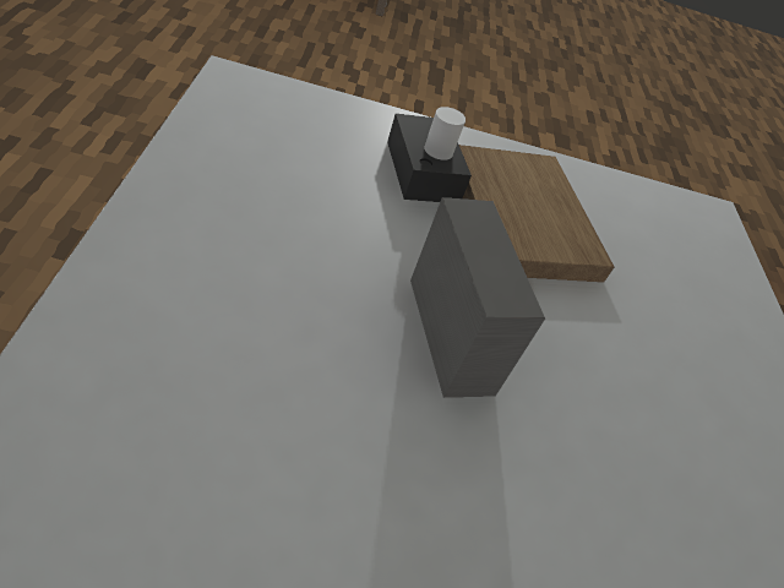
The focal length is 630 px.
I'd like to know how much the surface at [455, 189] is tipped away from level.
about 90 deg

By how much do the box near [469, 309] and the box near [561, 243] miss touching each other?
about 2.0 inches

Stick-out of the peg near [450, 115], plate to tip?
about 2.2 inches

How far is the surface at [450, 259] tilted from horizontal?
about 90 deg

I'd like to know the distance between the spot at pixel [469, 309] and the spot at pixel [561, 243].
about 11.6 inches

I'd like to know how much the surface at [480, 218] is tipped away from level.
about 0 deg

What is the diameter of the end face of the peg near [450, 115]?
about 1.6 inches

